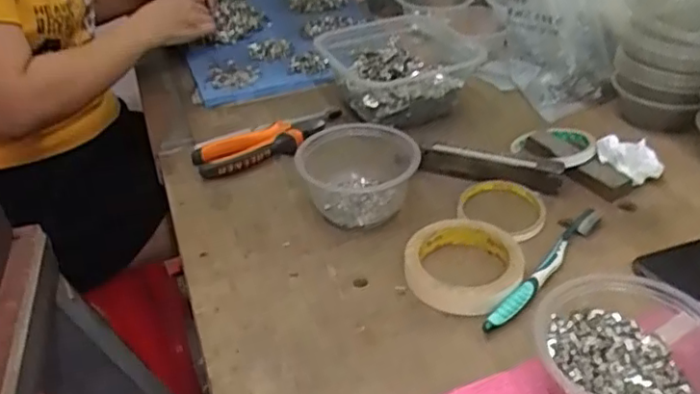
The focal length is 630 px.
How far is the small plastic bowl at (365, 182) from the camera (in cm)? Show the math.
Edge pixels: (293, 160), (421, 160)
Real size across the line of sight ≈ 12.5 cm
Size in the image = 421 − 293 = 128 px
Distance from the camera = focal length × real size ÷ size in the image = 630 × 12.5 ÷ 128 = 61.5 cm
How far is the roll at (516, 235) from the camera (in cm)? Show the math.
Edge pixels: (462, 192), (544, 226)
Real size across the line of sight ≈ 8.6 cm
Size in the image = √((544 − 462)² + (226 − 192)²) = 89 px
Distance from the camera = focal length × real size ÷ size in the image = 630 × 8.6 ÷ 89 = 60.9 cm
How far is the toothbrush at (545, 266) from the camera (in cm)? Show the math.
Edge pixels: (595, 210), (488, 332)
Real size across the line of sight ≈ 13.8 cm
Size in the image = √((595 − 488)² + (332 − 210)²) = 162 px
Distance from the camera = focal length × real size ÷ size in the image = 630 × 13.8 ÷ 162 = 53.7 cm
